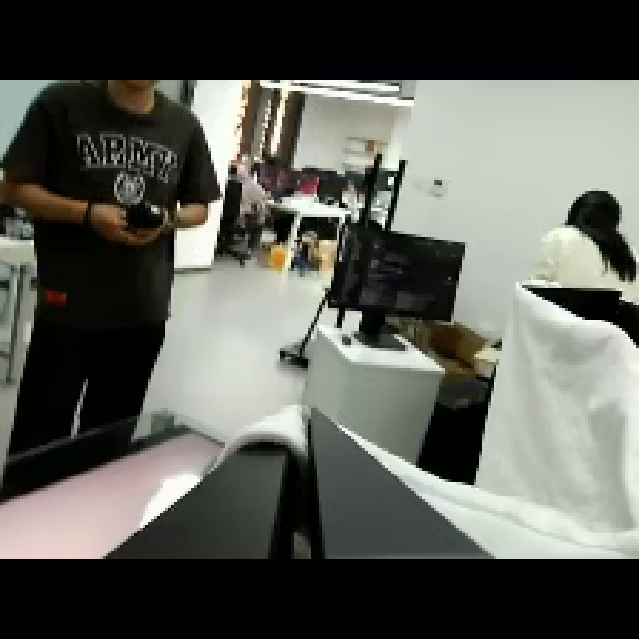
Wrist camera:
pixel (406, 286) distance to camera	2.8 metres
pixel (440, 309) distance to camera	2.9 metres
pixel (452, 395) distance to camera	3.1 metres
pixel (455, 403) distance to camera	3.0 metres
pixel (389, 409) distance to camera	2.8 metres
